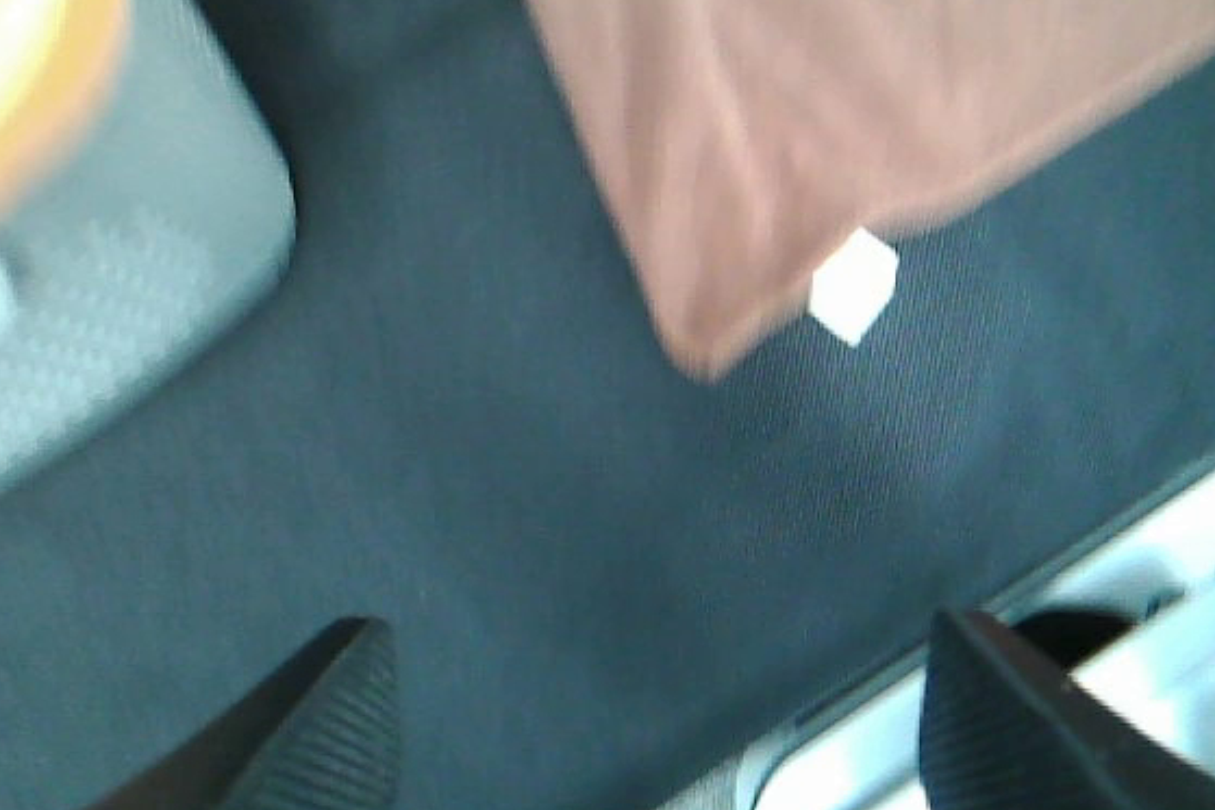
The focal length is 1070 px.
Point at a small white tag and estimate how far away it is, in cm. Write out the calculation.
Position in the image: (857, 281)
Edge pixels: (824, 324), (884, 242)
Span in the image = sqrt((884 - 824)^2 + (324 - 242)^2) = 102 px
Actual span: about 3.8 cm
Distance from the camera = focal length * actual span / span in the image = 1070 * 3.8 / 102 = 39.9 cm
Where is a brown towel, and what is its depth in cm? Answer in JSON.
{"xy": [779, 92], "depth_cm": 40.1}
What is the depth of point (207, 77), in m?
0.31
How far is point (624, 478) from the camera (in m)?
0.38
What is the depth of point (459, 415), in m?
0.39
